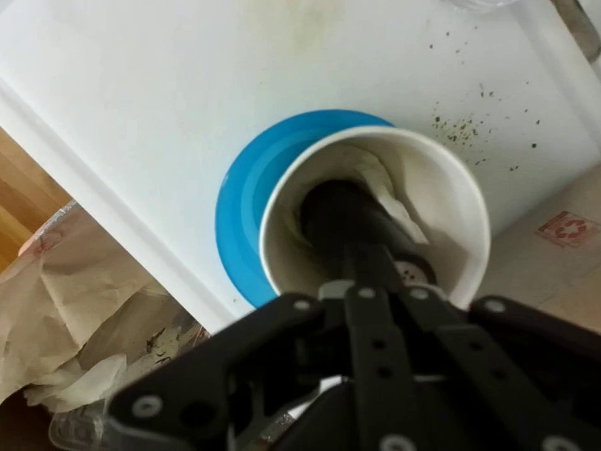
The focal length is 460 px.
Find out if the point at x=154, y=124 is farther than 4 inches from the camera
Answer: yes
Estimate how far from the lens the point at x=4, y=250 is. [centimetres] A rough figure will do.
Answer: 127 centimetres
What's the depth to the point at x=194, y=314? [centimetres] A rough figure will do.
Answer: 30 centimetres
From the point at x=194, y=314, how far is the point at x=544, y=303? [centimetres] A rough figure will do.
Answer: 20 centimetres
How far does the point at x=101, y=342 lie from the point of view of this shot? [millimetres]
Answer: 475 millimetres
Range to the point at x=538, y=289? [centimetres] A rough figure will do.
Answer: 24 centimetres
